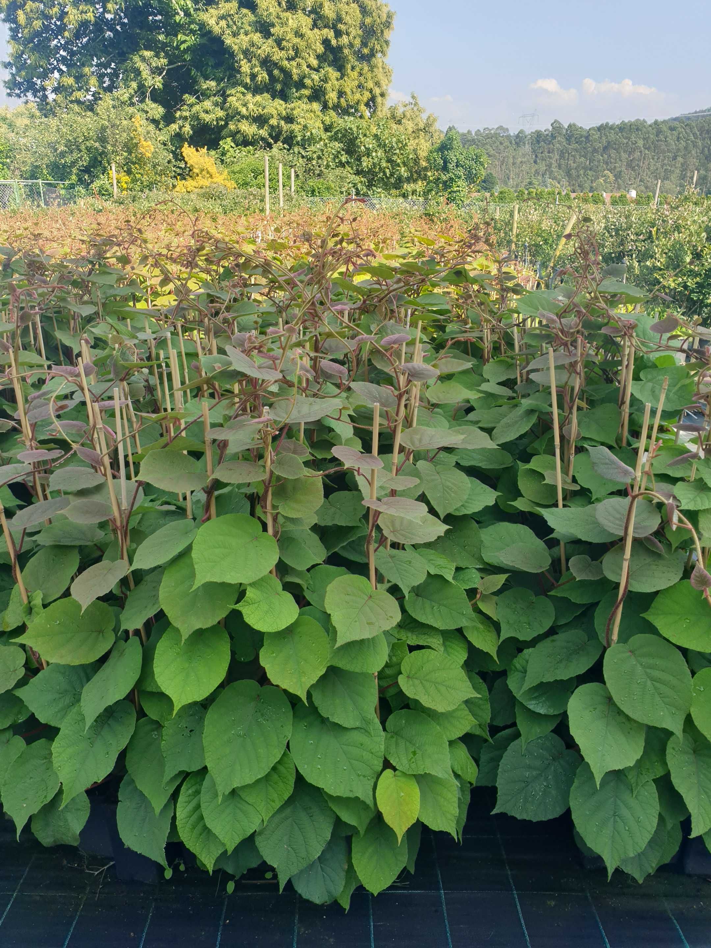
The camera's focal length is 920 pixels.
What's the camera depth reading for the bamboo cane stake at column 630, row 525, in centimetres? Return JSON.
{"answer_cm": 108.0}
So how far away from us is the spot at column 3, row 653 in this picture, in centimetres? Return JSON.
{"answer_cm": 113.9}
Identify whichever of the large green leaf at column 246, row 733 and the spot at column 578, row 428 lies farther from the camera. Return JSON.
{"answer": "spot at column 578, row 428"}
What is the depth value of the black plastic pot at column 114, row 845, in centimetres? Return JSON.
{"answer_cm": 116.8}
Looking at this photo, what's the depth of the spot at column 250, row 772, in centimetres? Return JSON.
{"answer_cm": 102.1}
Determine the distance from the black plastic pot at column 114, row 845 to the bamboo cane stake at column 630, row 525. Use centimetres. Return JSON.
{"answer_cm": 75.6}
